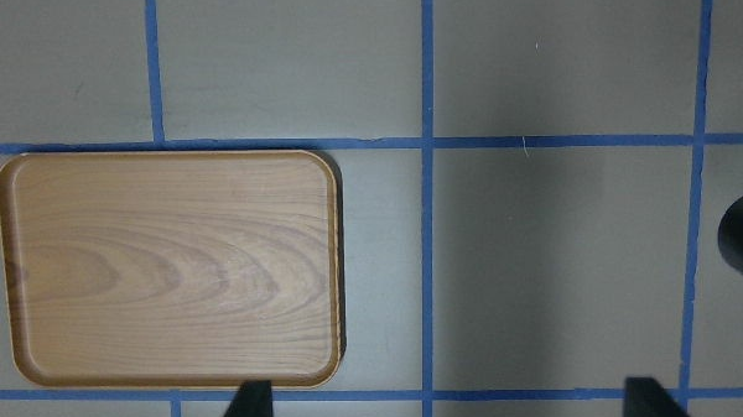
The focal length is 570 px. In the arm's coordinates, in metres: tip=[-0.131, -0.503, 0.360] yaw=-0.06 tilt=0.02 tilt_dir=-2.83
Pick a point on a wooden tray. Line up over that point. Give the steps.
Wooden tray: at (164, 267)
Spot straight below the gripper: (422, 203)
Offset right in the image ~ -0.242 m
Offset up in the image ~ -0.058 m
Image right, in the arm's axes = (cos(yaw), sin(yaw)) = (cos(-0.06), sin(-0.06)) = (0.998, -0.060)
Image up, in the arm's axes = (-sin(yaw), cos(yaw)) = (0.060, 0.998)
Move = offset right * image right + offset up * image up = -0.242 * (0.998, -0.060) + (-0.058) * (0.060, 0.998) = (-0.245, -0.043) m
Goal = tip + move = (-0.131, -0.503) + (-0.245, -0.043) = (-0.376, -0.546) m
Length of the move = sqrt((-0.245)**2 + (-0.043)**2) = 0.249 m
Lined up already (within 0.02 m)? 0.249 >= 0.02, so no
